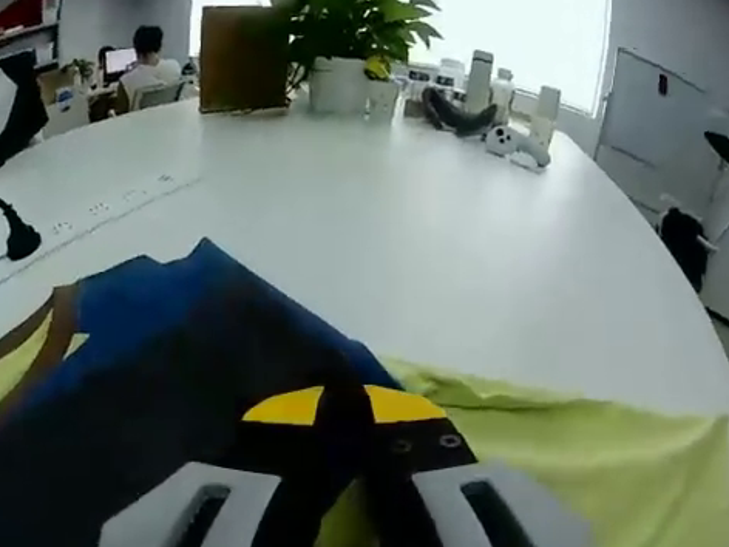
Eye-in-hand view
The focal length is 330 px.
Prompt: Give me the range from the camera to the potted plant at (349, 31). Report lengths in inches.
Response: 20.8 in

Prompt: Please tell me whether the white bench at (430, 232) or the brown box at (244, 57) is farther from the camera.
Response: The brown box

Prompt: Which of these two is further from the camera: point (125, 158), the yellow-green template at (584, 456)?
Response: Point (125, 158)

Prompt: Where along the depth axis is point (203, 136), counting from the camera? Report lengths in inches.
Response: 17.0 in

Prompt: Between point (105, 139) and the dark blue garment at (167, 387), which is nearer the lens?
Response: The dark blue garment at (167, 387)

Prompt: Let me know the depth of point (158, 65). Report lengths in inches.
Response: 63.0 in

